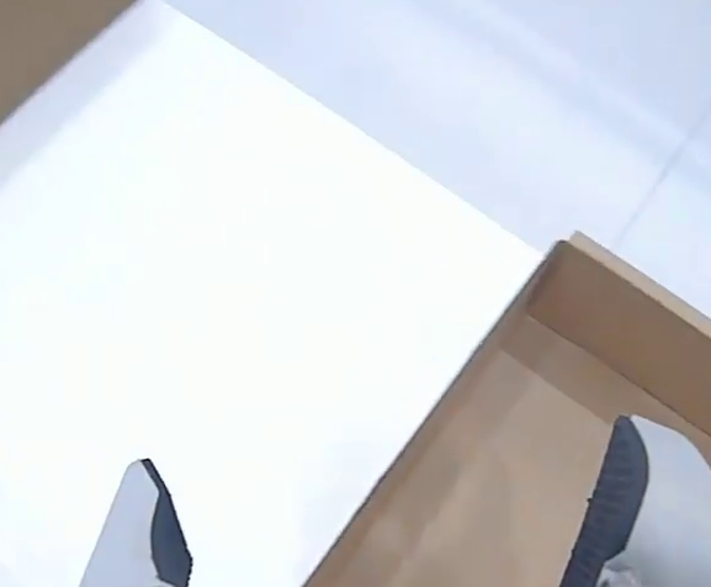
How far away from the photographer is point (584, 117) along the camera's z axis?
1107mm

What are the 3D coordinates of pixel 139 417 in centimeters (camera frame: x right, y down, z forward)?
(-11.2, 6.6, 30.7)

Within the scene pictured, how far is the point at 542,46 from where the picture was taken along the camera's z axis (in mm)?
1188

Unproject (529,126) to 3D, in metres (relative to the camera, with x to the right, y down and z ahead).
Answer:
(0.297, -0.282, 1.095)

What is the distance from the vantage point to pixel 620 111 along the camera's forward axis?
1.115 metres

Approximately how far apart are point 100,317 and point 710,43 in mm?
1296

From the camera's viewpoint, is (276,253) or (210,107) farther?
(210,107)

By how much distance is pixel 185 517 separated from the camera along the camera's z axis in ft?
0.932

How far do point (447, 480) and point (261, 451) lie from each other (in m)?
0.095

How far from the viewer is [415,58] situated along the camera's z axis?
1167 millimetres

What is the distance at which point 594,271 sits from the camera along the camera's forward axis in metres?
0.260

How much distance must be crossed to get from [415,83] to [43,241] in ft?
2.952

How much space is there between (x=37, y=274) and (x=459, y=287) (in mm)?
229

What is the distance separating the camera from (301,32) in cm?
119.1

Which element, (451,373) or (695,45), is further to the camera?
(695,45)

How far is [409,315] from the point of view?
33.0cm

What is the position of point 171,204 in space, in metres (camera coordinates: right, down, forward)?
(-0.106, -0.046, 0.360)

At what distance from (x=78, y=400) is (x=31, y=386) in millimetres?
26

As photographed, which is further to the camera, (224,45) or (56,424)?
(224,45)

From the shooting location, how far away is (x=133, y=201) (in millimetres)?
361

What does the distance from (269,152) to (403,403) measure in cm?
17.1

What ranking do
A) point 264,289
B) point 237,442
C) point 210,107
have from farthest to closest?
point 210,107, point 264,289, point 237,442

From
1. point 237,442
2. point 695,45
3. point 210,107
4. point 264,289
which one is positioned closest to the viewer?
point 237,442
